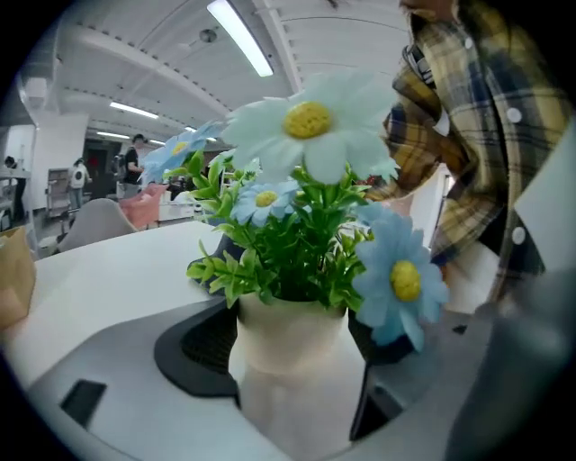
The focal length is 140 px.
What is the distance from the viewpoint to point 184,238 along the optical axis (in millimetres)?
306

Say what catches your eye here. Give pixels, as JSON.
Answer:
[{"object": "cream flower pot", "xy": [290, 336]}]

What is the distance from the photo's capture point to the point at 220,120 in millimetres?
3038
